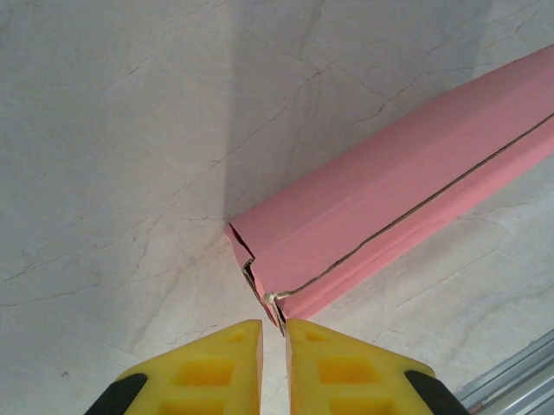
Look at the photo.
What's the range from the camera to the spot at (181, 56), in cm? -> 22.6 cm
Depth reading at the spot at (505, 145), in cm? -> 12.5 cm
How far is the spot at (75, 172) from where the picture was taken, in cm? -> 21.8 cm
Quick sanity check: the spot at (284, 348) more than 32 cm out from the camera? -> no
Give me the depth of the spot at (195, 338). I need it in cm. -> 23.7 cm
